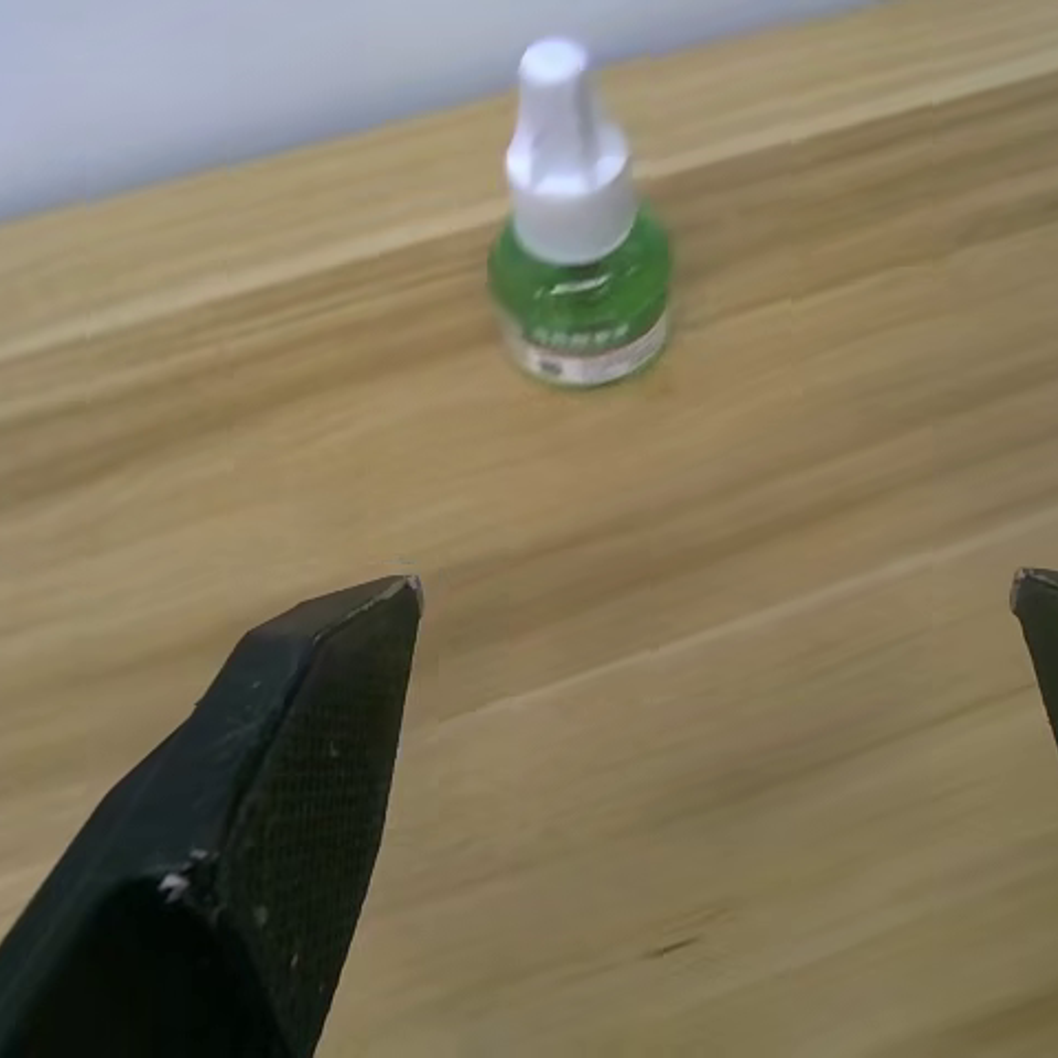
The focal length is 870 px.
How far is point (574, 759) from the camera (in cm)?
17.9
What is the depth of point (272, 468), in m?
0.22
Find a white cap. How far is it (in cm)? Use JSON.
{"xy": [569, 159], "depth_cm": 17.6}
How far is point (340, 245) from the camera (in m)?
0.26
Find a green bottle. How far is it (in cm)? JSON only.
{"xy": [578, 258], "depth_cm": 19.1}
